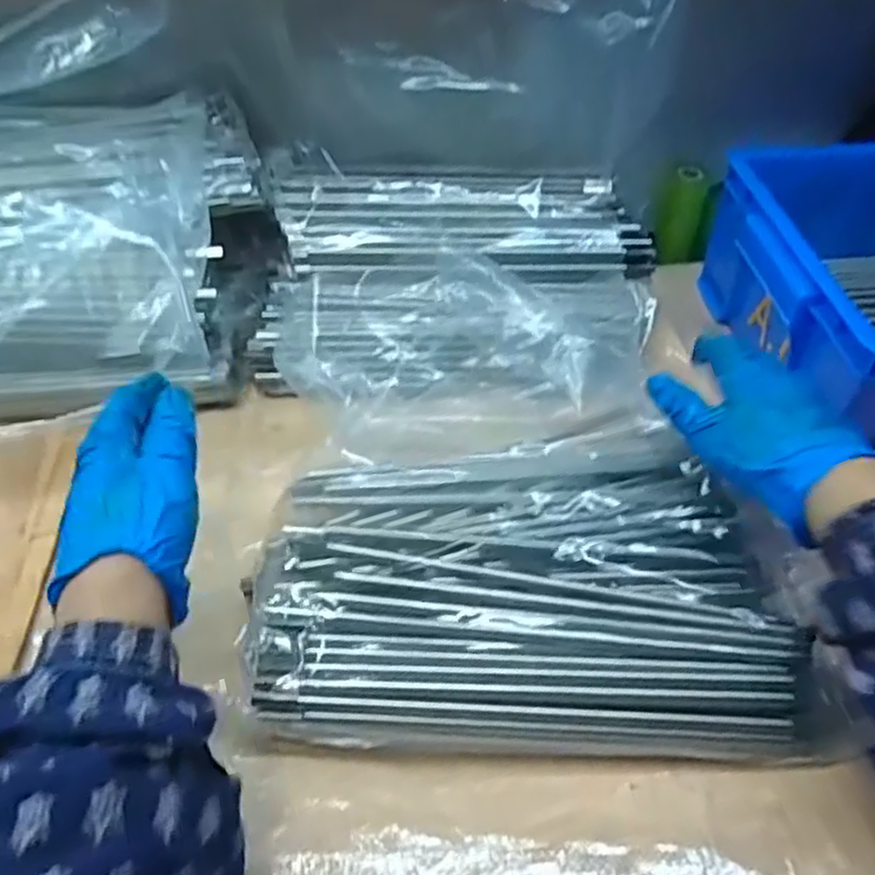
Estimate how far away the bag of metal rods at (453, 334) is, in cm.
56.3
